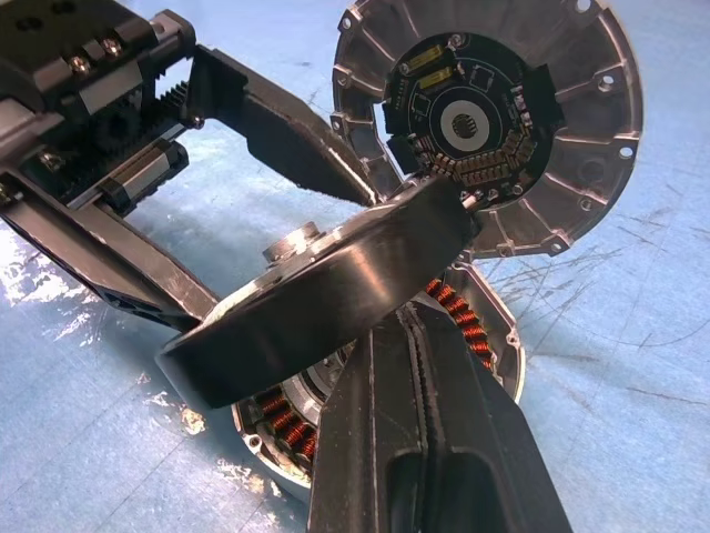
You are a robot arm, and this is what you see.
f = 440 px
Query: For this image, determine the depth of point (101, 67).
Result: About 11.7cm.
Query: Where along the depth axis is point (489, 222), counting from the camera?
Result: About 14.0cm.
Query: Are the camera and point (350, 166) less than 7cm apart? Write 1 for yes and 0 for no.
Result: 0
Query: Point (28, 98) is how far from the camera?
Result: About 11.0cm.
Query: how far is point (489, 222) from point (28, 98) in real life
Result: About 13.3cm.
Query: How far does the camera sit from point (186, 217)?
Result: About 22.9cm.
